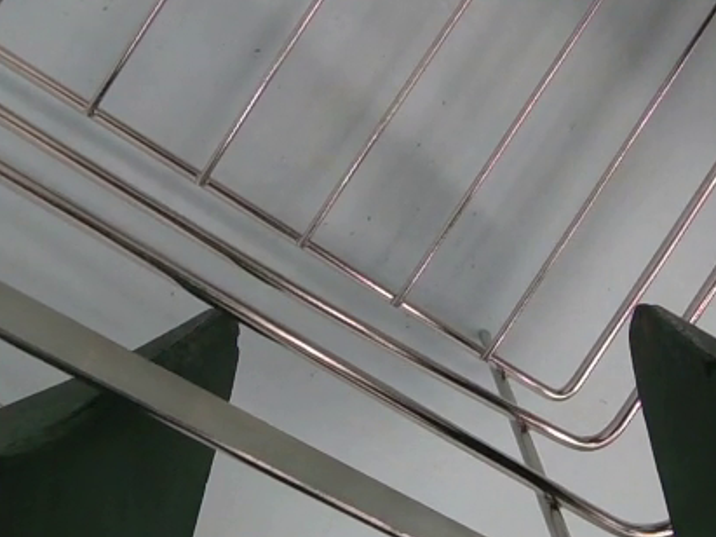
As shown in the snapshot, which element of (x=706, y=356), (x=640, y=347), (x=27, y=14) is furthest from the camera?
(x=27, y=14)

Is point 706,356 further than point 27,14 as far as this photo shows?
No

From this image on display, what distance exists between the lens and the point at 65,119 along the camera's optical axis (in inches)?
7.54

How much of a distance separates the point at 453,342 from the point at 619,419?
5.9 cm

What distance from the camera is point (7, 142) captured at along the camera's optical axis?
19.1cm

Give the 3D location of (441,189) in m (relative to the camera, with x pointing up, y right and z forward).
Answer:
(0.024, 0.025, 0.202)

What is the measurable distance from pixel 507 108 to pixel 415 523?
13.4cm

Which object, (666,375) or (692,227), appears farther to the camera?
(692,227)

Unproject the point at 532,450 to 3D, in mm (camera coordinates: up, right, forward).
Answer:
(-58, 55, 214)

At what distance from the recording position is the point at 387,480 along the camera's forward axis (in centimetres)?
21.8

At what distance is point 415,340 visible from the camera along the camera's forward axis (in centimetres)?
21.0

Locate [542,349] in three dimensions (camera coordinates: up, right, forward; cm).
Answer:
(-2.6, 5.9, 21.4)

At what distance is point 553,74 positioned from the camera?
7.77 inches

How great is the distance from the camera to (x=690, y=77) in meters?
0.200

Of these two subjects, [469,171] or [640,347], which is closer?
[640,347]

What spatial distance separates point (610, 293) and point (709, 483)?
118mm

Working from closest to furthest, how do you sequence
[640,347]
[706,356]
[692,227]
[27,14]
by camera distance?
[706,356], [640,347], [27,14], [692,227]

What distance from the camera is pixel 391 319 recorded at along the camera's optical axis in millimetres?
209

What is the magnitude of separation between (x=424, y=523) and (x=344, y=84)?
12.9 centimetres

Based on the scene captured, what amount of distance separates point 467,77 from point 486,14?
1.9 cm

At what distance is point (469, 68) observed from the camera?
19.5cm

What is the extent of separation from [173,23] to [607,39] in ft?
0.411

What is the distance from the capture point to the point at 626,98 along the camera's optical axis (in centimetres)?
20.0
